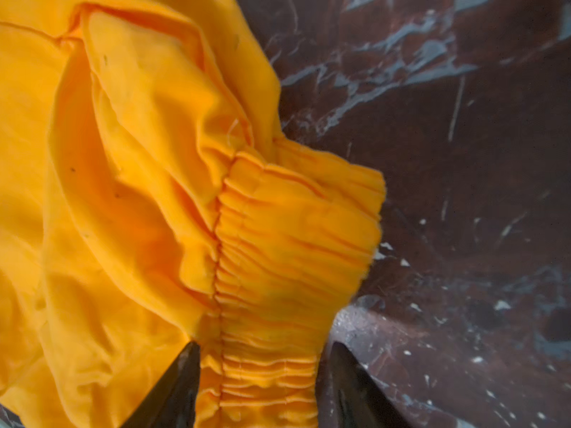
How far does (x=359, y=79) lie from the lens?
0.326 ft

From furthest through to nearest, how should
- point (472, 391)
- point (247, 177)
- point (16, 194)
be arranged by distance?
point (16, 194)
point (472, 391)
point (247, 177)

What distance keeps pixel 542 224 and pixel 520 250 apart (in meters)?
0.011

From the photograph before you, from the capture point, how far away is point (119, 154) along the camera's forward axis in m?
0.094

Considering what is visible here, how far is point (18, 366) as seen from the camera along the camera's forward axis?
158 millimetres

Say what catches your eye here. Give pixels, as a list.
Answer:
- elastic band (298, 241)

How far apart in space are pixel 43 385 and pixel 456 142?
10.85 inches

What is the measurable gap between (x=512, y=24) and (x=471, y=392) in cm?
13.3

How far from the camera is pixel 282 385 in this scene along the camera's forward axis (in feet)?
0.332

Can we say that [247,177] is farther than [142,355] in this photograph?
No

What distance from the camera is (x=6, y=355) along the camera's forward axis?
158mm

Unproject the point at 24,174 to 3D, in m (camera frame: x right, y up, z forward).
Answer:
(-0.170, 0.024, 0.140)

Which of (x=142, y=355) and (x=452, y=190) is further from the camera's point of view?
(x=142, y=355)

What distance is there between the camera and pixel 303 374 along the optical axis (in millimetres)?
102

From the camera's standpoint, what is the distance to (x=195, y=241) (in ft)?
0.293

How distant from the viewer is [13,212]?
14.5 cm

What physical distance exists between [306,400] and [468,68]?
13.5cm

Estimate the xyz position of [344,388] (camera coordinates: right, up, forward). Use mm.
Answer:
(19, -52, 80)
